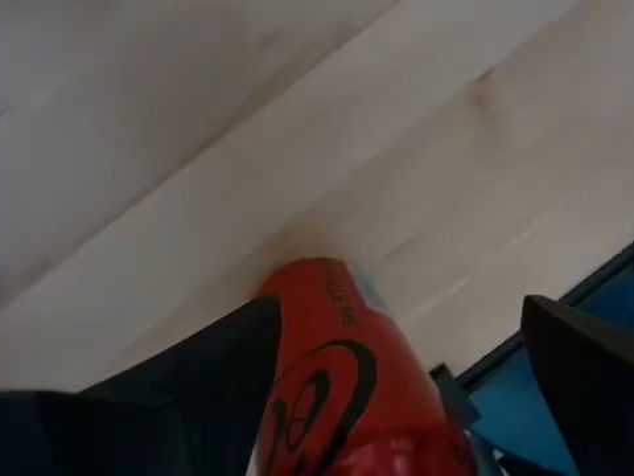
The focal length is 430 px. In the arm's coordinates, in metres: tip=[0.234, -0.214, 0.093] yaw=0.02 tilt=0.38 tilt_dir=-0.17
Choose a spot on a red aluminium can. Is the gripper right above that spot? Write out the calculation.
Red aluminium can: at (358, 422)
Spot straight below the gripper: (307, 194)
Offset right in the image ≈ -0.015 m, ignoring height (the point only appears right of the landing spot because of the viewpoint)
Offset up in the image ≈ -0.031 m
Image right, in the arm's axes = (cos(yaw), sin(yaw)) = (cos(0.02), sin(0.02)) = (1.000, 0.020)
Image up, in the arm's axes = (-sin(yaw), cos(yaw)) = (-0.020, 1.000)
Move = offset right * image right + offset up * image up = -0.015 * (1.000, 0.020) + (-0.031) * (-0.020, 1.000) = (-0.014, -0.031) m
New position = tip + move = (0.234, -0.214) + (-0.014, -0.031) = (0.220, -0.245) m
Distance to move = sqrt((-0.014)^2 + (-0.031)^2) = 0.034 m
Lined up (within 0.02 m)? 0.034 >= 0.02, so no
